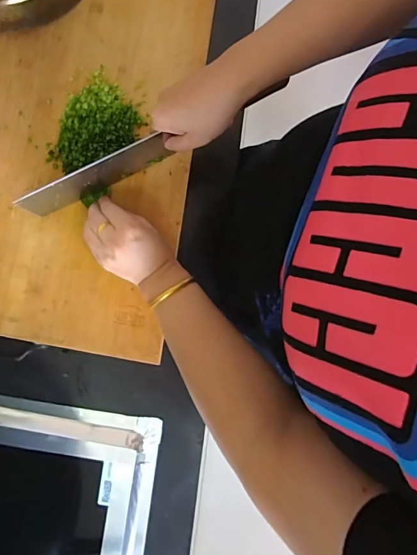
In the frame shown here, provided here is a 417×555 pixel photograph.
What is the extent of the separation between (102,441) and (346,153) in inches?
15.22

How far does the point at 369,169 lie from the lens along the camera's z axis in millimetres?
206

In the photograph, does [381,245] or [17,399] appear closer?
[381,245]

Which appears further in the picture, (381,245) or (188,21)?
(188,21)

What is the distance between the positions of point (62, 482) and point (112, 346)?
335 millimetres

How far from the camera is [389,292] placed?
0.194 meters

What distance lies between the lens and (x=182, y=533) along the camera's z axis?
481 mm

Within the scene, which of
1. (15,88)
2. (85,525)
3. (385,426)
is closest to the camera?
(385,426)

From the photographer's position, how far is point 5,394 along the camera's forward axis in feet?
1.402

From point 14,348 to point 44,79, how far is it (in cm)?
33.0

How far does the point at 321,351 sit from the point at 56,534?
0.561 metres

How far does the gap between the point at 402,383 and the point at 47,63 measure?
0.481 m

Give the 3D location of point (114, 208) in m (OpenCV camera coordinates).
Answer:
(-0.103, -0.075, 0.383)

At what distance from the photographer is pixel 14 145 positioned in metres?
0.410

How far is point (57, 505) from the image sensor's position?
2.002ft

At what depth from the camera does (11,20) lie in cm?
35.8

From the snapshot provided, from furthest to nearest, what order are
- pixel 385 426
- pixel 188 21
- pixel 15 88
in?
pixel 188 21 > pixel 15 88 > pixel 385 426

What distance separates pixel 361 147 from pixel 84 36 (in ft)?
1.325

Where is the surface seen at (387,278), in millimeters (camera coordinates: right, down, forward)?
(77, -4, 196)

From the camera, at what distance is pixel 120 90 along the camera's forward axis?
435mm

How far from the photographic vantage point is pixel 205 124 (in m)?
0.327

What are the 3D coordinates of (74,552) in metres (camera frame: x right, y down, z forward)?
(-0.199, 0.373, 0.591)

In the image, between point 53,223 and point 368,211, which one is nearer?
point 368,211
